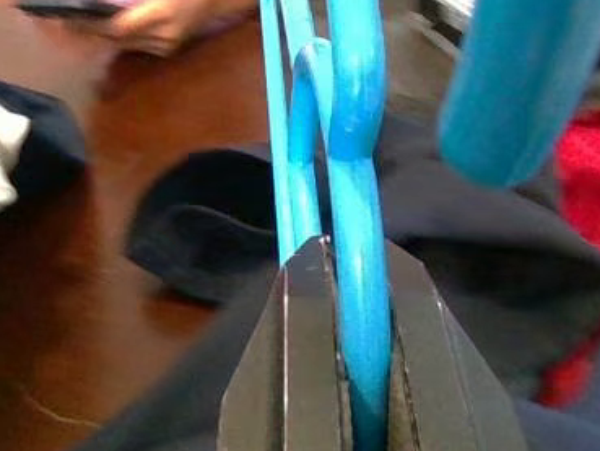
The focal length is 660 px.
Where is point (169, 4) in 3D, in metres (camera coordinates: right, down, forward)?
(-0.110, -0.186, 0.540)

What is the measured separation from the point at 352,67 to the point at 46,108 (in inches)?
16.27

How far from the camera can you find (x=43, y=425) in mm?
282

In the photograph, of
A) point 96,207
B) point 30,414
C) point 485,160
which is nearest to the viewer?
point 485,160

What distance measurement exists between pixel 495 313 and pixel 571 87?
206 mm

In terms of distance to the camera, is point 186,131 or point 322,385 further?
point 186,131

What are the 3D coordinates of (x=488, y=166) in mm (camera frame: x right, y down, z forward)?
(19, -6, 67)

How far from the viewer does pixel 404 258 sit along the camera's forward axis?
0.094 meters

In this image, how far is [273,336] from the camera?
0.080 meters

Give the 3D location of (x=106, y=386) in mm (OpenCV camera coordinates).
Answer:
(-85, 70, 294)

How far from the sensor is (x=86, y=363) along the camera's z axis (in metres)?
0.305

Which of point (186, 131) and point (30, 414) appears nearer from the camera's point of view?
point (30, 414)

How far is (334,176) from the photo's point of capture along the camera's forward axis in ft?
0.282

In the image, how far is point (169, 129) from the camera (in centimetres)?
46.6

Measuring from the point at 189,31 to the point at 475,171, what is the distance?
1.768ft

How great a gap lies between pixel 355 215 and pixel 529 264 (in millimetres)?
190

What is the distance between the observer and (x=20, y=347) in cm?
31.6

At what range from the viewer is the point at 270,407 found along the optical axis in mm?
71

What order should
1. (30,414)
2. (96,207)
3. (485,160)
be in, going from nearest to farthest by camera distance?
(485,160) → (30,414) → (96,207)

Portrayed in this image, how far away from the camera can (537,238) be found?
250 millimetres

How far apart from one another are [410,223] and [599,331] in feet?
0.262

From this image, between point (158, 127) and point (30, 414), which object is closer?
point (30, 414)

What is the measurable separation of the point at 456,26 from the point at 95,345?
0.319 m
